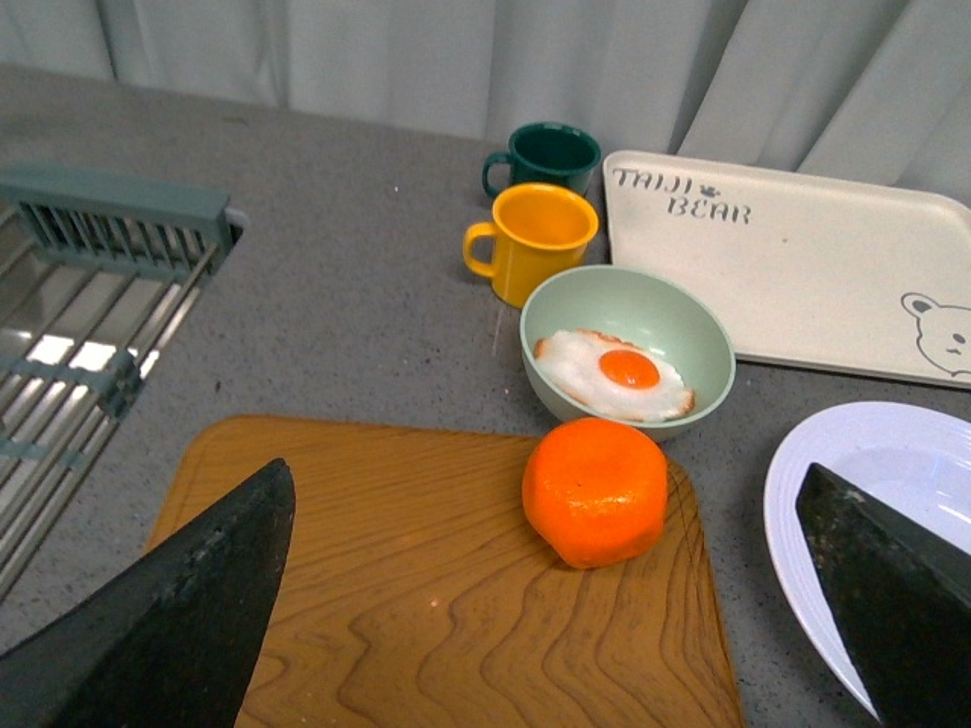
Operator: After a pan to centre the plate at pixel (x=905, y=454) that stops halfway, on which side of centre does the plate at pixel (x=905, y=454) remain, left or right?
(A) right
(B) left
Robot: (A)
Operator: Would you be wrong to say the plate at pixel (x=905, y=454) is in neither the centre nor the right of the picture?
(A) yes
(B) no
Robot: (A)
